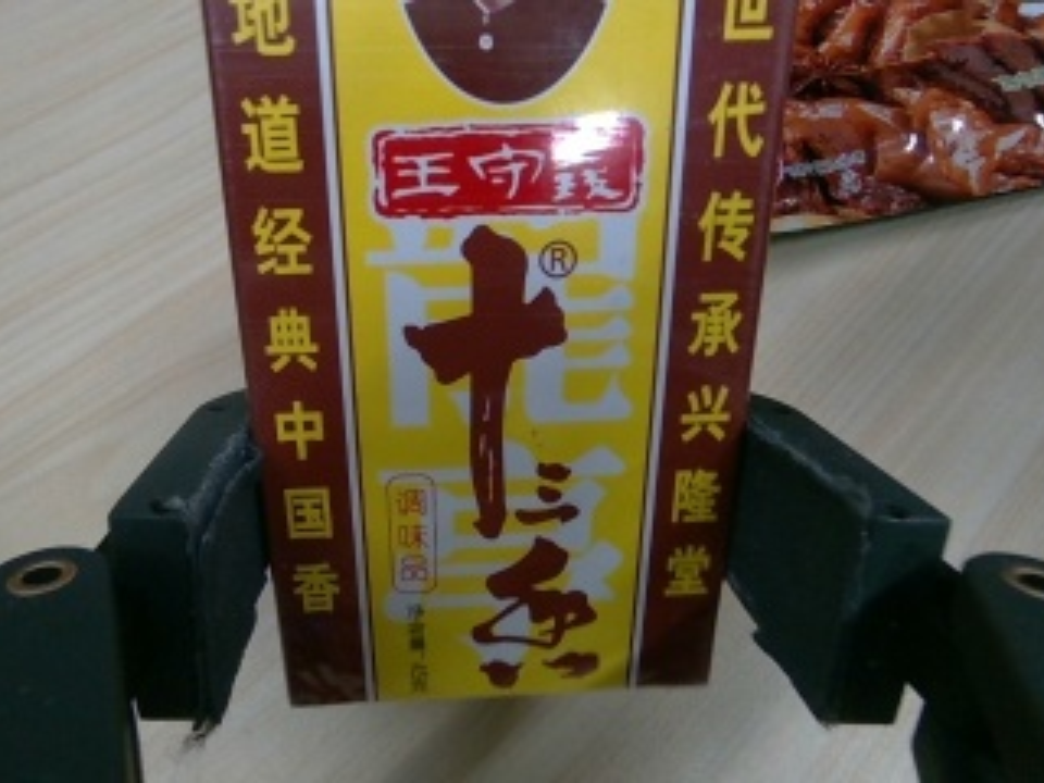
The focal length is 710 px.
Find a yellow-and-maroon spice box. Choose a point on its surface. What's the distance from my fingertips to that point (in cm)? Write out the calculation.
Where the fingertips would meet: at (488, 438), depth ~ 11.4 cm
Yellow-and-maroon spice box: at (497, 154), depth ~ 7.0 cm
Ahead = object depth - fingertip depth = 7.0 - 11.4 = -4.4 cm
Right of the fingertips ~ -0.3 cm
Down from the fingertips ~ -3.1 cm
Distance = sqrt(ahead**2 + right**2 + down**2) = sqrt((-4.4)**2 + (-0.3)**2 + (-3.1)**2) = 5.4 cm
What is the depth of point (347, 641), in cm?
8.9
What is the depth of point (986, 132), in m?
0.202
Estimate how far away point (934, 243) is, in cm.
19.1
